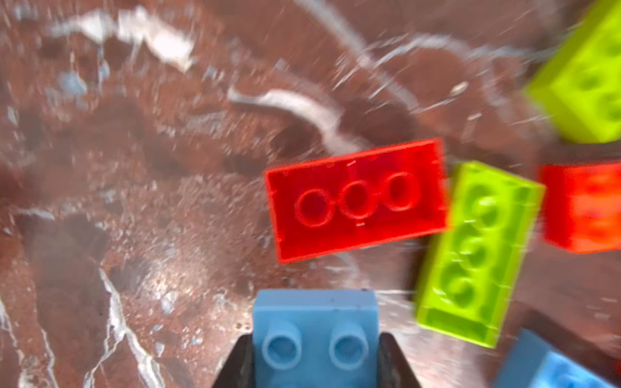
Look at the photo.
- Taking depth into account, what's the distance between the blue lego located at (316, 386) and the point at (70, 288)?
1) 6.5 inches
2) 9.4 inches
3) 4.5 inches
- 3
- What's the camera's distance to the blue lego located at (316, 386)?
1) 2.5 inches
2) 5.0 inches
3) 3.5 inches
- 3
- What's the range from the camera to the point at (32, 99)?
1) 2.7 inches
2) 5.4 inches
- 2
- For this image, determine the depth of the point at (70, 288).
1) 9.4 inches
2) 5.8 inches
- 2
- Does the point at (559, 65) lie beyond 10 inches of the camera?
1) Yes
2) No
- 2
